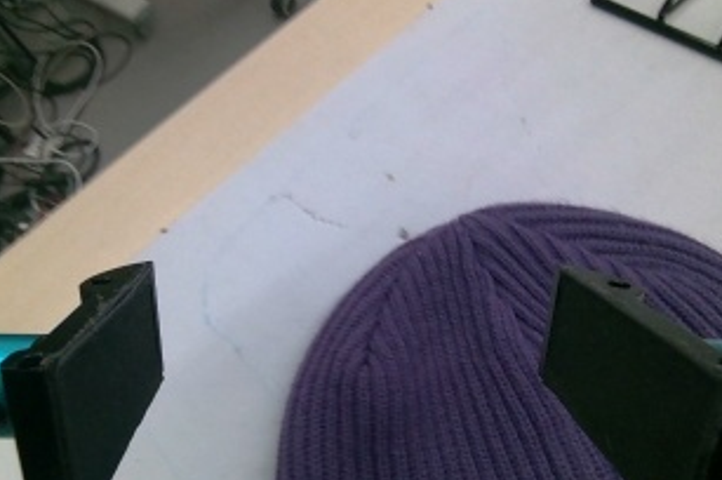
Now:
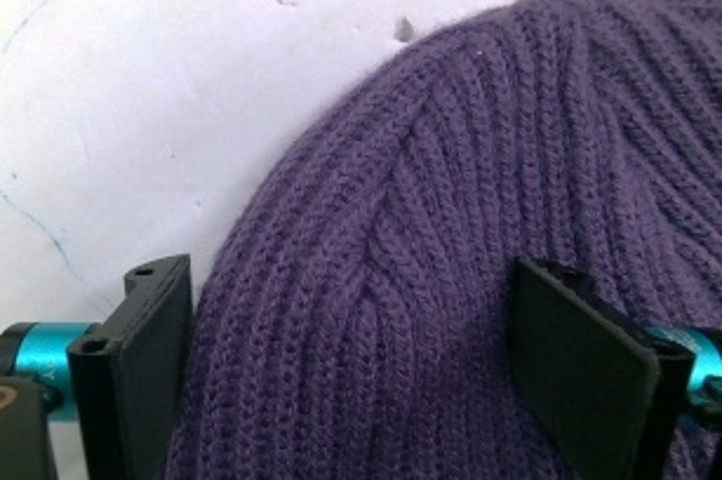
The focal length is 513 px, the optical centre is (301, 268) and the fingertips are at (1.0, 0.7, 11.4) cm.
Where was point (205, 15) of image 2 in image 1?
[305, 237]
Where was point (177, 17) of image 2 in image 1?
[292, 239]
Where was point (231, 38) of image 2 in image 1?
[317, 247]
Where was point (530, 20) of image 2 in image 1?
[445, 235]
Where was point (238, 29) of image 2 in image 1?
[320, 242]
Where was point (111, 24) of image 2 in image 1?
[263, 245]
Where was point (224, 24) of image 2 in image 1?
[313, 240]
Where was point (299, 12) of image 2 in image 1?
[349, 231]
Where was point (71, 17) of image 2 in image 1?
[244, 244]
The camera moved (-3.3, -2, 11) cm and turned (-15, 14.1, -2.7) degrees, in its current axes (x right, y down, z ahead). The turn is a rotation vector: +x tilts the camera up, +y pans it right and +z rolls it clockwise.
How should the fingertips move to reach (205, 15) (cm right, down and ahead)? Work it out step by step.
Match in image 1: (305, 237)
Lens distortion: small
Without the rotation = (305, 237) rotated by (15, -14.1, 2.7) degrees = (177, 90)
Disparity in y = 90 − 15 = 75 px
Pixels from centre = 90 − 268 = -178 px
Depth = (focal length × move down − pixels from centre × move ahead) ÷ disparity = (513 × (-2) − (-178) × 11) ÷ 75 = (-1026 − (-1958)) ÷ 75 = 932 ÷ 75 = 12.4 cm
Right of the camera = (x − centre x) × depth ÷ focal length = (205 − 301) × 12.4 ÷ 513 = -2.3 cm
Down from the camera = (y − centre y) × depth ÷ focal length = (15 − 268) × 12.4 ÷ 513 = -6.1 cm
From the fingertips = (right, down, depth) − fingertips = (-2.3, -6.1, 12.4) − (1.0, 0.7, 11.4) = (-3.3, -6.8, 1.0) cm
Between the fingers? no
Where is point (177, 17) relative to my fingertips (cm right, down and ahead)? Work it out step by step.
Match in image 1: (292, 239)
Lens distortion: small
Without the rotation = (292, 239) rotated by (15, -14.1, 2.7) degrees = (163, 91)
Disparity in y = 91 − 17 = 74 px
Pixels from centre = 91 − 268 = -177 px
Depth = (focal length × move down − pixels from centre × move ahead) ÷ disparity = (513 × (-2) − (-177) × 11) ÷ 74 = (-1026 − (-1947)) ÷ 74 = 921 ÷ 74 = 12.4 cm
Right of the camera = (x − centre x) × depth ÷ focal length = (177 − 301) × 12.4 ÷ 513 = -3.0 cm
Down from the camera = (y − centre y) × depth ÷ focal length = (17 − 268) × 12.4 ÷ 513 = -6.1 cm
From the fingertips = (right, down, depth) − fingertips = (-3.0, -6.1, 12.4) − (1.0, 0.7, 11.4) = (-4.0, -6.8, 1.0) cm
Between the fingers? no
